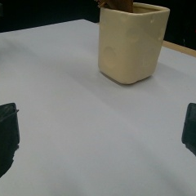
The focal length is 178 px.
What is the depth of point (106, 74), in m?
0.310
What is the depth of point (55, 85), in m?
0.295
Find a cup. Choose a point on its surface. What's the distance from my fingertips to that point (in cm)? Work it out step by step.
Where the fingertips would meet: at (99, 108), depth ~ 11.2 cm
Cup: at (131, 40), depth ~ 24.3 cm
Forward = object depth - fingertip depth = 24.3 - 11.2 = 13.1 cm
Right of the fingertips ~ 5.4 cm
Down from the fingertips ~ -8.5 cm
Distance = sqrt(forward**2 + right**2 + down**2) = sqrt(13.1**2 + 5.4**2 + (-8.5)**2) = 16.5 cm
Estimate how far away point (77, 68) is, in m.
0.344
